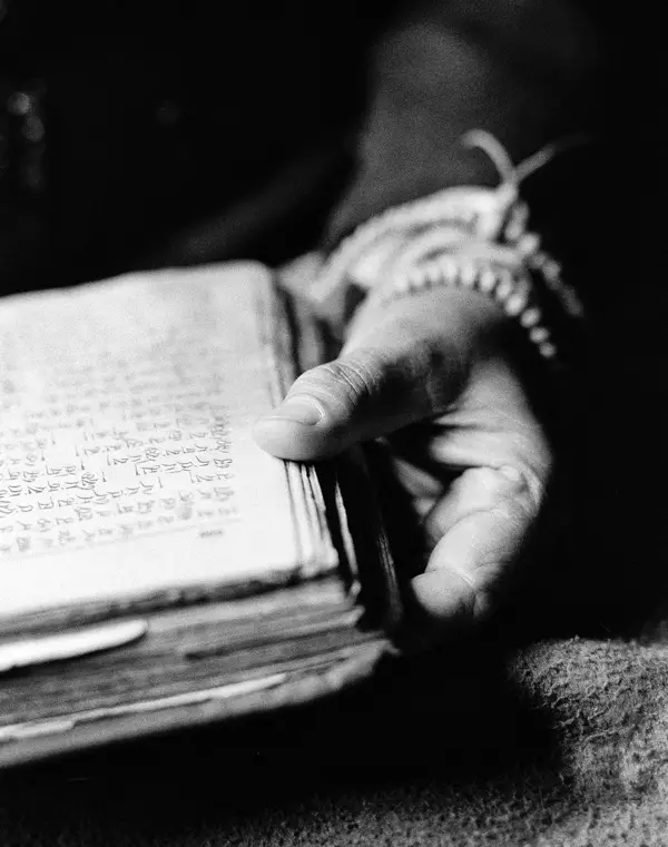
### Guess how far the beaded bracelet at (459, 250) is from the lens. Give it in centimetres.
36.1 cm from the camera.

